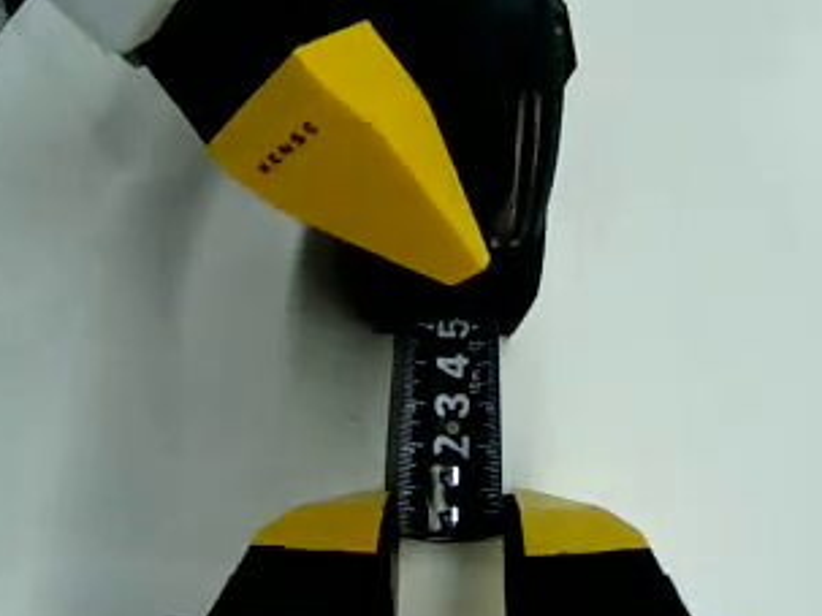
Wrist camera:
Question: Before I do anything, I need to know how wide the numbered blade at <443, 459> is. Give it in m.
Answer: About 0.023 meters.

